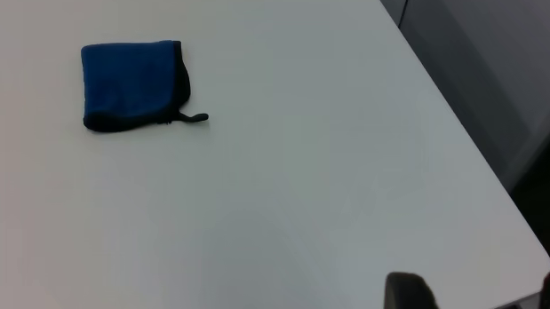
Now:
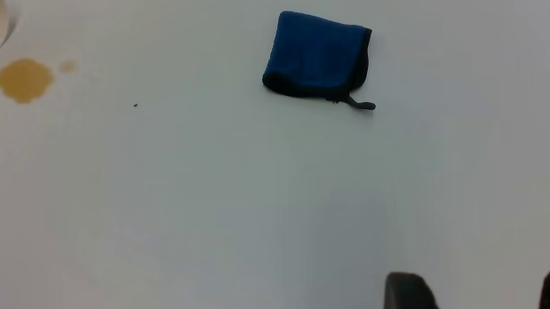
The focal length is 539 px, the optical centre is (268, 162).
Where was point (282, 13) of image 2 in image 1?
[83, 49]
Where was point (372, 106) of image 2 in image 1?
[205, 116]
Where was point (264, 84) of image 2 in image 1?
[87, 128]
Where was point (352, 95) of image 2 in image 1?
[182, 111]
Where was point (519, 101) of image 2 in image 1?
[335, 69]
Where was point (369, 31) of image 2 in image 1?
[178, 43]
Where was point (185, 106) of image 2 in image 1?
[7, 179]
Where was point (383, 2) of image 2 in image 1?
[182, 10]
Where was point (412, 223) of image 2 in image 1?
[278, 216]
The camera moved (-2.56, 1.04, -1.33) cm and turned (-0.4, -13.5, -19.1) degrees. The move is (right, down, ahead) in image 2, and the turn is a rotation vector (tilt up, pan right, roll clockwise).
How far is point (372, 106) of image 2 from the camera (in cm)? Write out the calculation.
Same point in image 1: (205, 116)
Lens distortion: small
Corrected for the turn = (205, 116) rotated by (0.4, 13.5, 19.1) degrees = (350, 115)
Disparity in x = 350 - 372 = -22 px
Pixels from centre = 350 - 268 = 82 px
Depth = (focal length · move right - pixels from centre · move ahead) / disparity = (539 · (-2.56) - 82 · (-1.33)) / (-22) = (-1379.84 - (-109.06)) / (-22) = -1270.78 / (-22) = 57.8 cm
